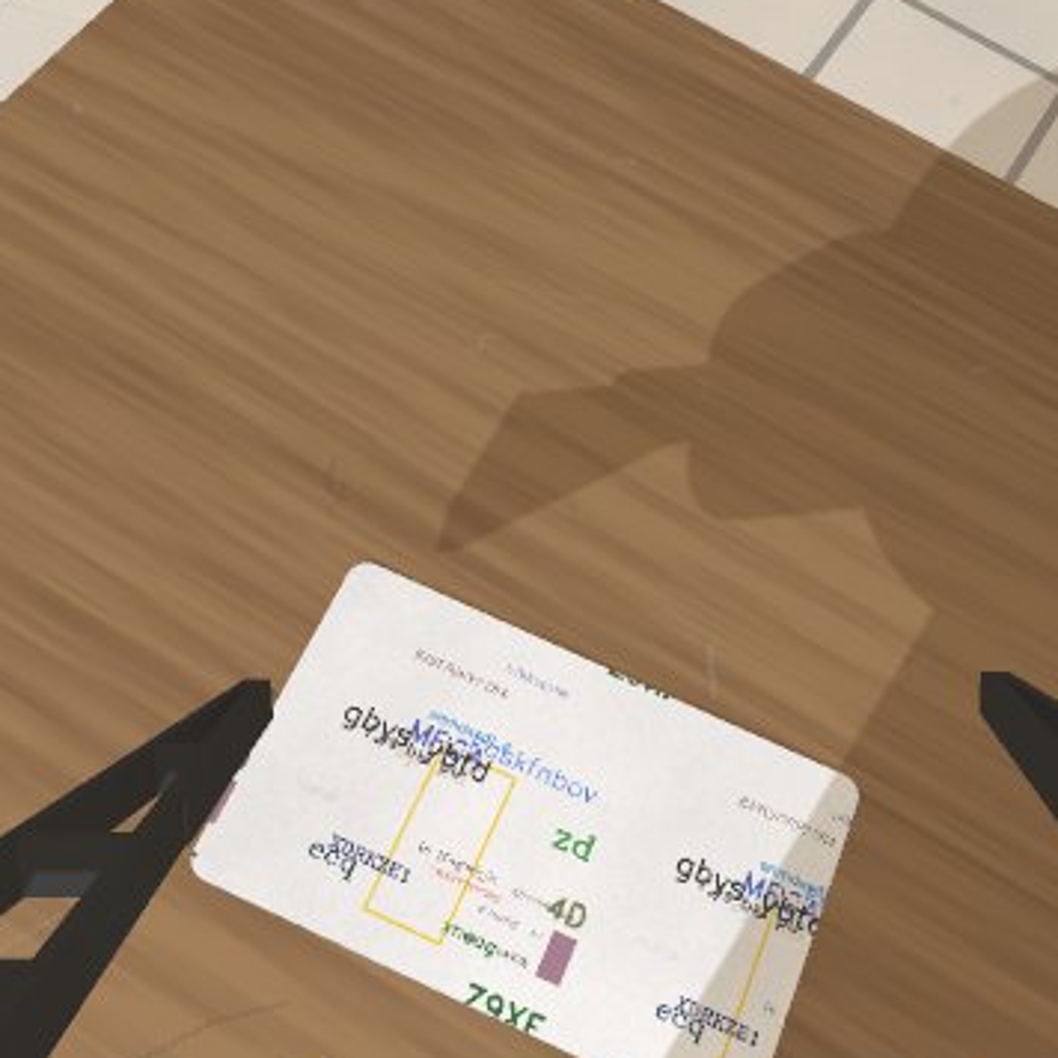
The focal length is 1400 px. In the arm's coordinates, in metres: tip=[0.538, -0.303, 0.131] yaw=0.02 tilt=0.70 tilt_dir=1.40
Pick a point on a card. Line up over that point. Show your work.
Card: pixel (533, 836)
Going straight down, the gripper lands at: (575, 790)
Gap right in the image ≈ -0.006 m
Gap up in the image ≈ -0.008 m
Image right, in the arm's axes = (cos(yaw), sin(yaw)) = (cos(0.02), sin(0.02)) = (1.000, 0.020)
Image up, in the arm's axes = (-sin(yaw), cos(yaw)) = (-0.020, 1.000)
Move = gap right × image right + gap up × image up = -0.006 × (1.000, 0.020) + (-0.008) × (-0.020, 1.000) = (-0.006, -0.008) m
Target = tip + move = (0.538, -0.303) + (-0.006, -0.008) = (0.532, -0.311) m
Distance to move = √((-0.006)² + (-0.008)²) = 0.010 m
Lined up already (within 0.02 m)? 0.010 < 0.02, so yes
